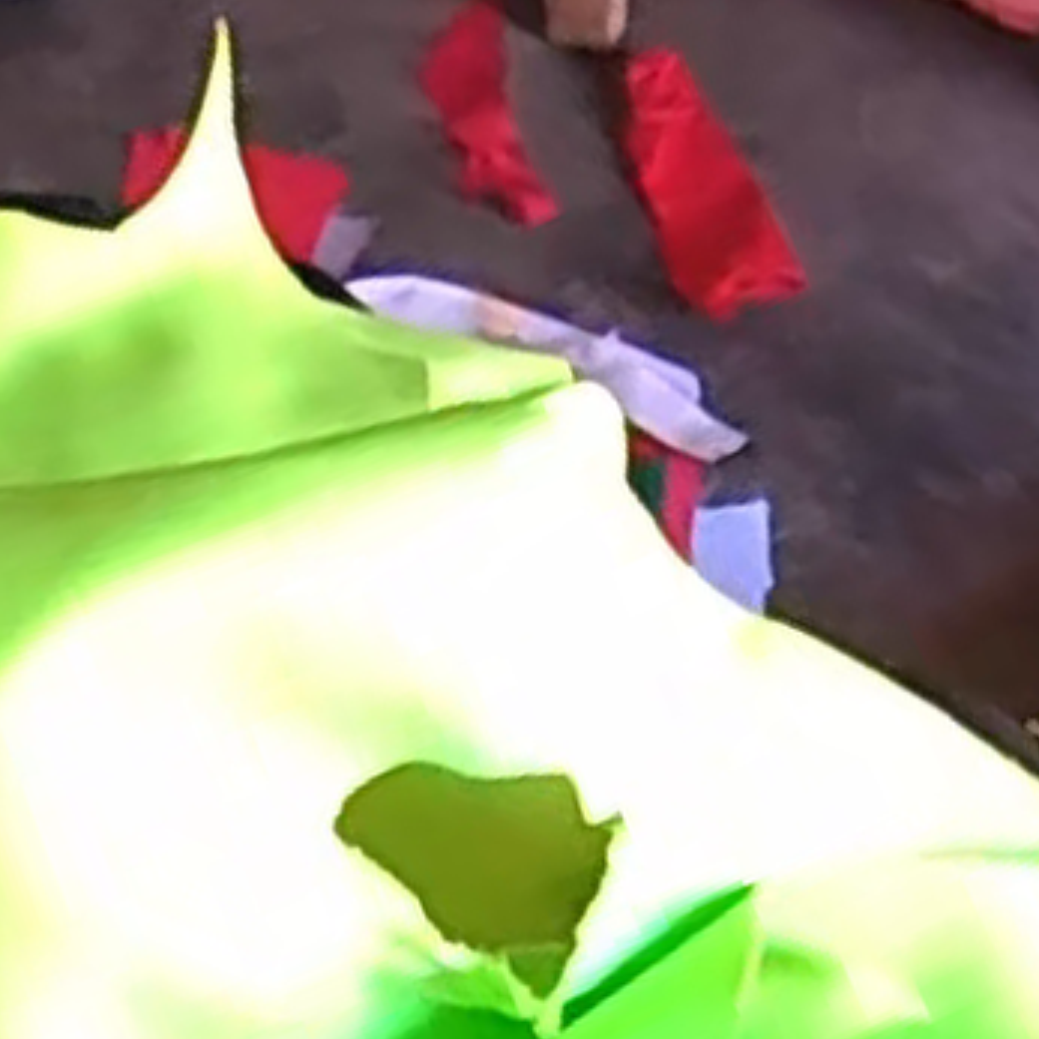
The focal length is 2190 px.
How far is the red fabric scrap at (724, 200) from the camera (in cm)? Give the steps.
Edge pixels: (632, 54), (754, 307)
True span ≈ 13.6 cm
Apparent span = √((754 − 632)² + (307 − 54)²) = 281 px
Distance from the camera = focal length × true span / apparent span = 2190 × 13.6 / 281 = 106.0 cm
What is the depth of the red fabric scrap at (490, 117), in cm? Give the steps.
Edge pixels: (465, 3), (527, 226)
True span ≈ 11.4 cm
Apparent span = √((527 − 465)² + (226 − 3)²) = 231 px
Distance from the camera = focal length × true span / apparent span = 2190 × 11.4 / 231 = 108.1 cm
